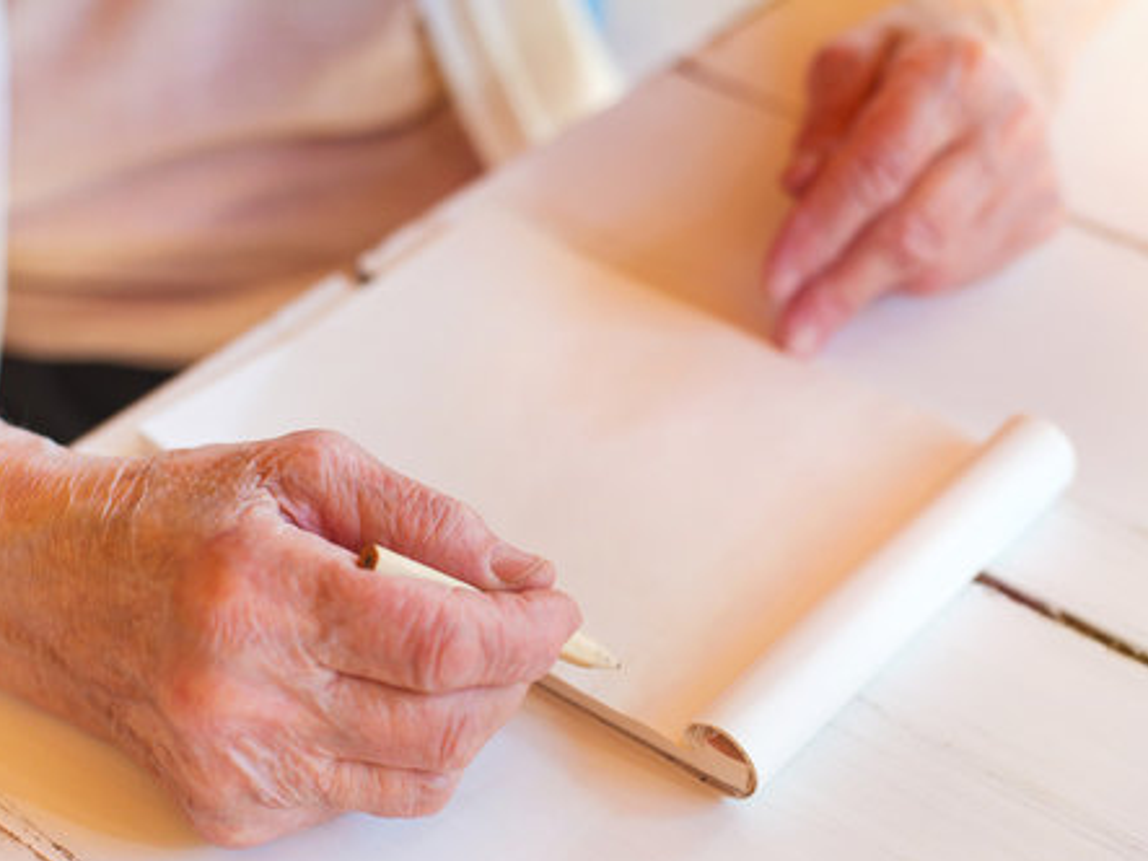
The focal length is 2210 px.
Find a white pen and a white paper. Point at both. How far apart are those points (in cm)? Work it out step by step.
White pen: at (418, 571), depth ≈ 53.5 cm
White paper: at (605, 449), depth ≈ 64.6 cm
Difference across the image ≈ 5.4 cm
Depth difference = 64.6 - 53.5 = 11.1 cm
Straight-line distance = √(difference across the image² + depth difference²) = √(5.4² + 11.1²) = 12.3 cm
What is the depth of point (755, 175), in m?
0.776
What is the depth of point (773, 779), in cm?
56.7
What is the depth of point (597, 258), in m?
0.729
